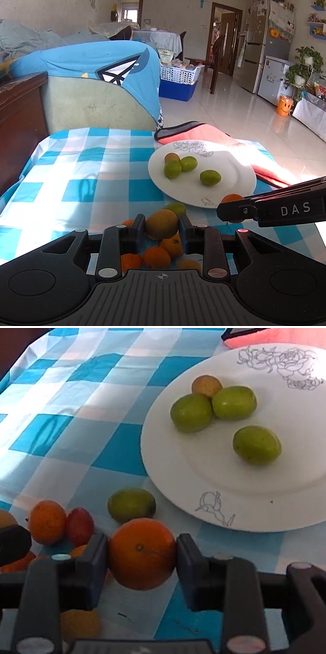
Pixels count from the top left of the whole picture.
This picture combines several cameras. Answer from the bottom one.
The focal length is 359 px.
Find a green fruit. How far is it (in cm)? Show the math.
Location: (132, 505)
Opposite edges: (107, 509), (155, 499)
Span in the image = √((155 − 107)² + (509 − 499)²) = 49 px
Real span ≈ 3.5 cm
Distance = focal length × real span / span in the image = 359 × 3.5 / 49 = 25.6 cm
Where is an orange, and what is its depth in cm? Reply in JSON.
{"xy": [143, 560], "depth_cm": 12.7}
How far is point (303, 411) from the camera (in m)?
0.269
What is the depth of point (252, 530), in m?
0.206
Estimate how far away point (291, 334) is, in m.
0.330
